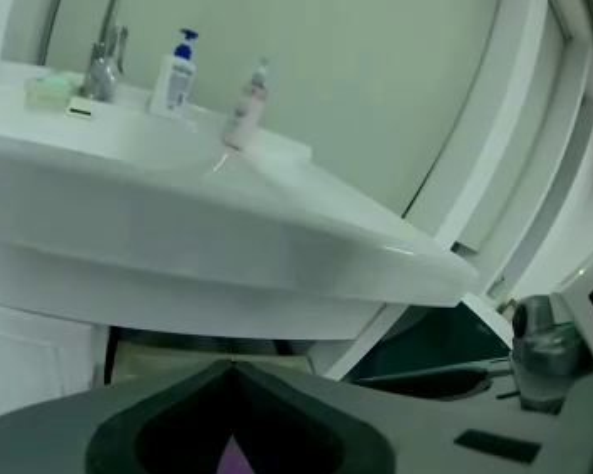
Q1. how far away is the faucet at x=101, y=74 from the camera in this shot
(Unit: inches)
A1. 12.2 in

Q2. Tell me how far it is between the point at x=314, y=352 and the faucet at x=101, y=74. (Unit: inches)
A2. 22.9 in

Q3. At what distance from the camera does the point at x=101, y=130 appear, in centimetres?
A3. 32.3 cm

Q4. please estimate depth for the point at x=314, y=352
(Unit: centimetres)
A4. 35.7 cm

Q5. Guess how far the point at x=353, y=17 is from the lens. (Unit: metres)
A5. 0.674 m

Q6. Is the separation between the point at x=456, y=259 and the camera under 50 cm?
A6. Yes

